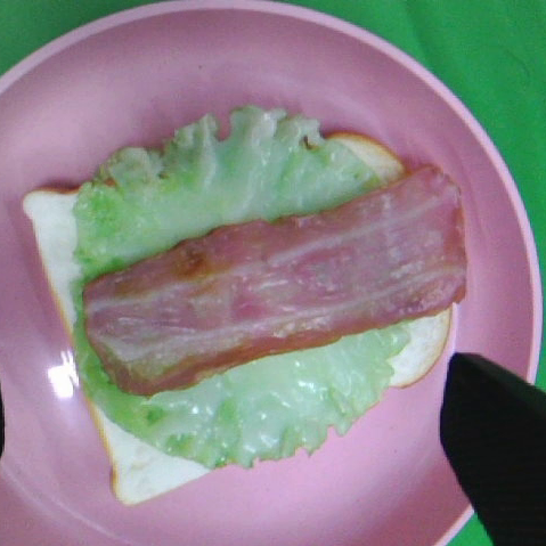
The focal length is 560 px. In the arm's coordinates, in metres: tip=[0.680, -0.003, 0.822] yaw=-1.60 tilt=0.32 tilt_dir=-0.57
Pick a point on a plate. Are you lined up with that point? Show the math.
Plate: at (141, 71)
Where the gripper would land: (188, 335)
Error right in the picture ≈ -0.013 m
Error up in the picture ≈ 0.084 m
Picture right, in the arm's axes = (cos(yaw), sin(yaw)) = (cos(-1.60), sin(-1.60)) = (-0.029, -1.000)
Picture up, in the arm's axes = (-sin(yaw), cos(yaw)) = (1.000, -0.029)
Move = error right × picture right + error up × picture up = -0.013 × (-0.029, -1.000) + 0.084 × (1.000, -0.029) = (0.084, 0.011) m
Target = tip + move = (0.680, -0.003) + (0.084, 0.011) = (0.764, 0.008) m
Distance to move = √(0.084² + 0.011²) = 0.085 m
Lined up (within 0.02 m)? 0.085 ≥ 0.02, so no
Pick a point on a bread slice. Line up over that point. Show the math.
Bread slice: at (145, 472)
Where the gripper would land: (188, 335)
Error right in the picture ≈ -0.013 m
Error up in the picture ≈ -0.046 m
Picture right, in the arm's axes = (cos(yaw), sin(yaw)) = (cos(-1.60), sin(-1.60)) = (-0.029, -1.000)
Picture up, in the arm's axes = (-sin(yaw), cos(yaw)) = (1.000, -0.029)
Move = error right × picture right + error up × picture up = -0.013 × (-0.029, -1.000) + (-0.046) × (1.000, -0.029) = (-0.046, 0.014) m
Target = tip + move = (0.680, -0.003) + (-0.046, 0.014) = (0.634, 0.011) m
Distance to move = √((-0.046)² + 0.014²) = 0.048 m
Lined up already (within 0.02 m)? 0.048 ≥ 0.02, so no
